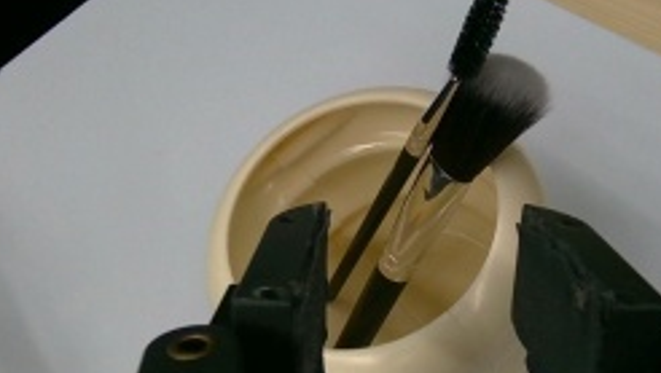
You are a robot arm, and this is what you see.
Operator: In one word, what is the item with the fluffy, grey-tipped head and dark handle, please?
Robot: Brush
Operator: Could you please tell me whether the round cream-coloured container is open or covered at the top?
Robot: The container is open at the top.
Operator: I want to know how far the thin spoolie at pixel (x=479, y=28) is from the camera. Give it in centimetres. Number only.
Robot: 13.5
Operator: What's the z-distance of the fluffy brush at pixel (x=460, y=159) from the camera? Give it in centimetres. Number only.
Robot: 14.9
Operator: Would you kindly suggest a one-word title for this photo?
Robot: Makeup
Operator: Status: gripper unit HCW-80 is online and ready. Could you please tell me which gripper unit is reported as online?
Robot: The gripper unit reported as online is HCW-80.
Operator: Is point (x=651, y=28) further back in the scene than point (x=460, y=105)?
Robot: yes
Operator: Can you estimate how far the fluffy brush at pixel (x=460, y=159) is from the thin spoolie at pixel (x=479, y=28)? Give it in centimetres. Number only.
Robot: 3.3
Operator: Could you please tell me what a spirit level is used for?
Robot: A spirit level is used to check whether a surface is perfectly horizontal or vertical.
